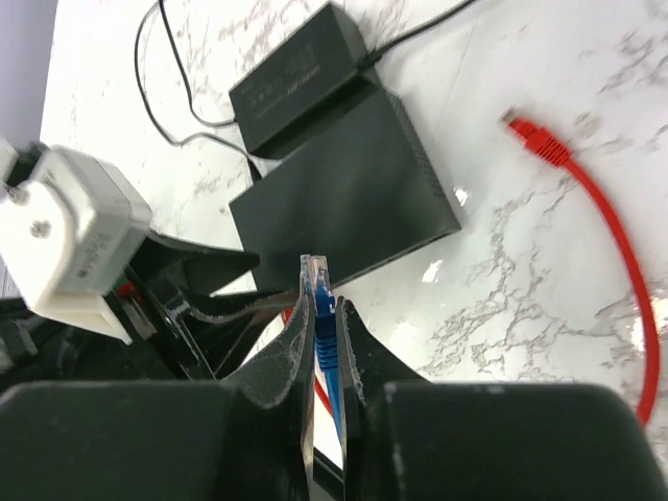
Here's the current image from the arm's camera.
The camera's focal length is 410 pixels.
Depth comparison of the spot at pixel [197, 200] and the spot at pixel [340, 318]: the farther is the spot at pixel [197, 200].
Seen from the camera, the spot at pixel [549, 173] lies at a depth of 23cm.
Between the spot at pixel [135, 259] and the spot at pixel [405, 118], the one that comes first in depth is the spot at pixel [135, 259].
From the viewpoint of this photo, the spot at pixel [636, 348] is 21cm away.
